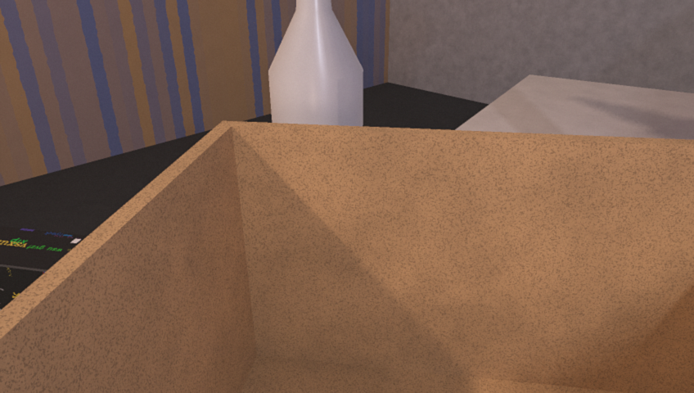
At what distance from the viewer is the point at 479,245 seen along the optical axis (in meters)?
0.39

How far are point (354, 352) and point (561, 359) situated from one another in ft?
0.56

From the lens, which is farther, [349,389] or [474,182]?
[349,389]

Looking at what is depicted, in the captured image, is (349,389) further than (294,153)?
Yes

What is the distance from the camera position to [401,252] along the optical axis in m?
0.40

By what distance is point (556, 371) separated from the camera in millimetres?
426

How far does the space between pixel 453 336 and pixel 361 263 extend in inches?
4.00

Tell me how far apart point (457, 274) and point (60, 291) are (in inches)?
11.06

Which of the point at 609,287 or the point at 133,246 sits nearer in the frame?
the point at 133,246

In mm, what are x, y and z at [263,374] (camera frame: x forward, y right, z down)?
(446, -73, 154)

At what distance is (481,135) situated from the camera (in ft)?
1.15

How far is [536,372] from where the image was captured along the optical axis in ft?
1.41

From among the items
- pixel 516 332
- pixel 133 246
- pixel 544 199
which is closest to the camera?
pixel 133 246

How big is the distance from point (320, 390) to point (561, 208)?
0.792ft

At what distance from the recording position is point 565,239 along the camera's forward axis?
0.37m

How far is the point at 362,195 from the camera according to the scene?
0.38 metres

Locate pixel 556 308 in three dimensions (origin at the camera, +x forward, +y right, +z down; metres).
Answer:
(0.399, 0.162, 0.087)

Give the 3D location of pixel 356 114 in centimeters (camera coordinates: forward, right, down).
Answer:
(47.4, 0.9, -7.6)

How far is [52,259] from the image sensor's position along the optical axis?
0.29 metres

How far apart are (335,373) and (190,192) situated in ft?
0.73

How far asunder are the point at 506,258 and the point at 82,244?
0.29 metres

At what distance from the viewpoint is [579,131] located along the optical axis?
1023mm

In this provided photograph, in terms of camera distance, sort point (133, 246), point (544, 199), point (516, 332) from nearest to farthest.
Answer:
1. point (133, 246)
2. point (544, 199)
3. point (516, 332)
